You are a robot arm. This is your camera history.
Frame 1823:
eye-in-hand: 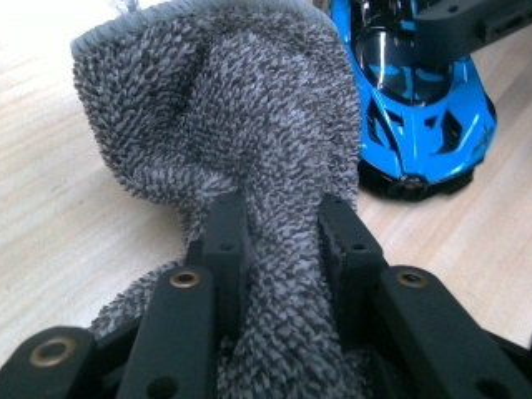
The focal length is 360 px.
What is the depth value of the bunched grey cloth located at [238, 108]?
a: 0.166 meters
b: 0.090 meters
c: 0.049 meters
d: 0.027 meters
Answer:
b
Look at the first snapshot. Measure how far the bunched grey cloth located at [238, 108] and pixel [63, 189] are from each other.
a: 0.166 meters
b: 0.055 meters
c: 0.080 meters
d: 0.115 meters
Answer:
c
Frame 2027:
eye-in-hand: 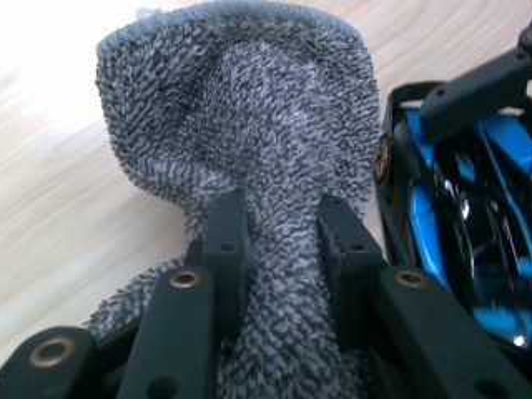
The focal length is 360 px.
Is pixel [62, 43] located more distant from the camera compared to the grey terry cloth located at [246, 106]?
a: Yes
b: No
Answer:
a
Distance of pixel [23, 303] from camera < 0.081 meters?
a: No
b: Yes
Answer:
a
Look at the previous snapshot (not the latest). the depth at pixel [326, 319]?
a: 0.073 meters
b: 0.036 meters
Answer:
a
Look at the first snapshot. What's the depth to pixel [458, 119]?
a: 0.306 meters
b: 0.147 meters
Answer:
b
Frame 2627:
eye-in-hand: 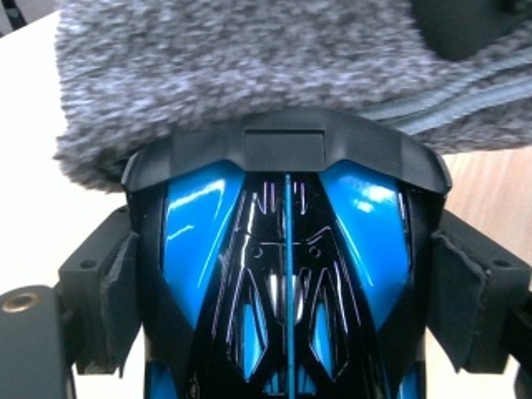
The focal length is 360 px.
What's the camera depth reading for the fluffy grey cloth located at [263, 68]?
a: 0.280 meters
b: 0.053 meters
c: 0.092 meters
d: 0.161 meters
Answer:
c
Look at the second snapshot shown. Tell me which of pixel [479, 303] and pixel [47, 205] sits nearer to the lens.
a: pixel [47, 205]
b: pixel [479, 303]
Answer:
b
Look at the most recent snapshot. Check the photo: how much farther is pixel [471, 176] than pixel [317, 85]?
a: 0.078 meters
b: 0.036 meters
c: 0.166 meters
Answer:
c
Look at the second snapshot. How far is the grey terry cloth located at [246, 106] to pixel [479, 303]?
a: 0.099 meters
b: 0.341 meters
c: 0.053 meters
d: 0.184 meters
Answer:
a
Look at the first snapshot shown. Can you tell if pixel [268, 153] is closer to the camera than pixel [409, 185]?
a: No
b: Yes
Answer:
b
